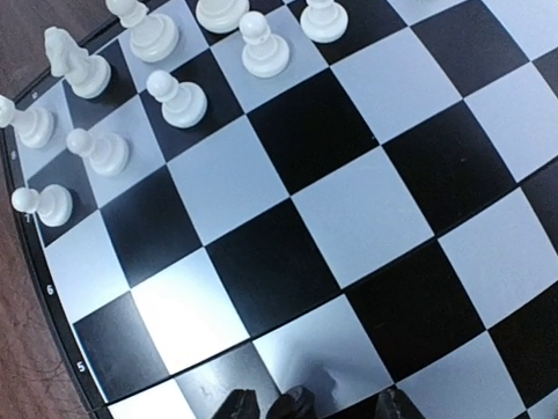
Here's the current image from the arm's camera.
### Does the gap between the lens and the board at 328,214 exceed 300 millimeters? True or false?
false

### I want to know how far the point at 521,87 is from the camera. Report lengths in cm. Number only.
10.8

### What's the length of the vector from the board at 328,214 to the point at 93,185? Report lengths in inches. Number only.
3.4

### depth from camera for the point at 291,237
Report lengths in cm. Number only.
11.7

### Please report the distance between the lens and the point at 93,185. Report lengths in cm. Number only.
13.5

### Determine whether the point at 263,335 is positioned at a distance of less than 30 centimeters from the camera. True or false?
true

